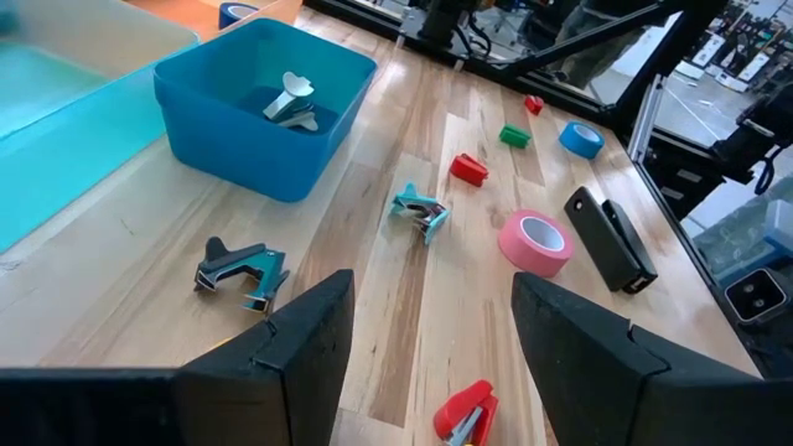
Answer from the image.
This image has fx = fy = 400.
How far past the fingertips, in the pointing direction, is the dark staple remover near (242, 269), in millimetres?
The fingertips would draw level with the dark staple remover near (242, 269) after a forward move of 118 millimetres.
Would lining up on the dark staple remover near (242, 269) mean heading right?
No
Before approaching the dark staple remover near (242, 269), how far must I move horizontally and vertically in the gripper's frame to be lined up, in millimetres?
The sideways and vertical offset from the gripper's axis to the dark staple remover near (242, 269) is 104 millimetres to the left and 50 millimetres down.
